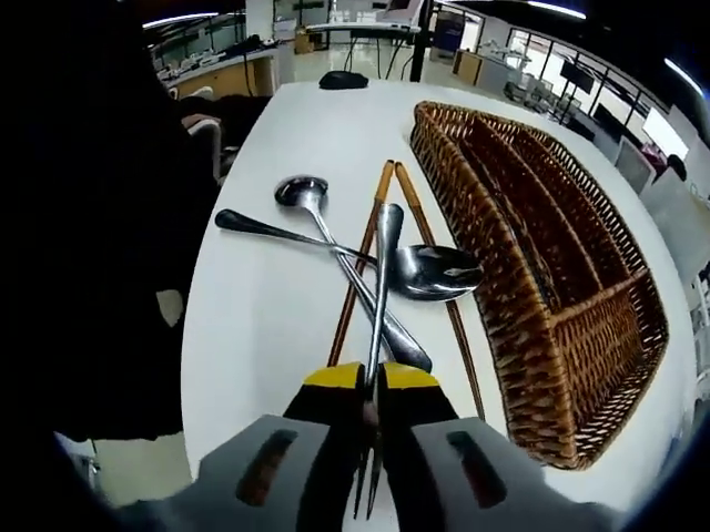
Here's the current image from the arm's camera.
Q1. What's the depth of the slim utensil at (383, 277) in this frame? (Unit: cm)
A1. 14.5 cm

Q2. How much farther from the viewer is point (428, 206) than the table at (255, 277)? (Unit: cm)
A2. 4.8 cm

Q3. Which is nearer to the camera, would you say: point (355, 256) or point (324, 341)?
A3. point (324, 341)

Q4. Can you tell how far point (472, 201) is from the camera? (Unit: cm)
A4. 14.7 cm

